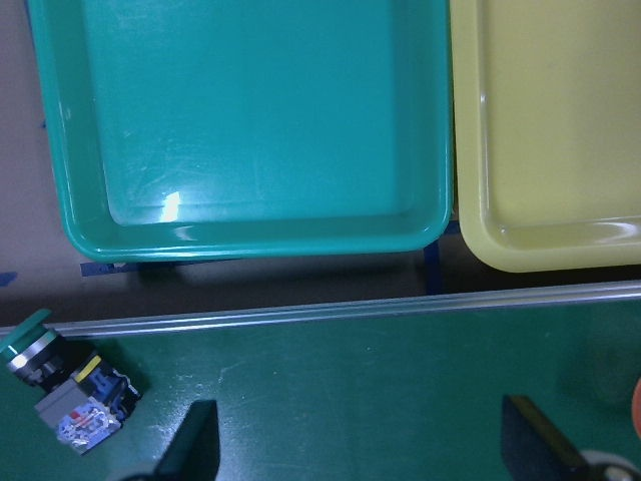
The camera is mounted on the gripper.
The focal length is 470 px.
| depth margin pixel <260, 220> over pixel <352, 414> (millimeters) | 50 |
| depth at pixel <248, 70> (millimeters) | 301 |
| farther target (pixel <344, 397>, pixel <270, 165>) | pixel <270, 165> |
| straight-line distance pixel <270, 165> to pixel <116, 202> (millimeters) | 111 |
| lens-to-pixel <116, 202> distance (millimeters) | 322 |
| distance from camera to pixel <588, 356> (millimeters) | 251 |
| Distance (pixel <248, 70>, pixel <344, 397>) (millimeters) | 211 |
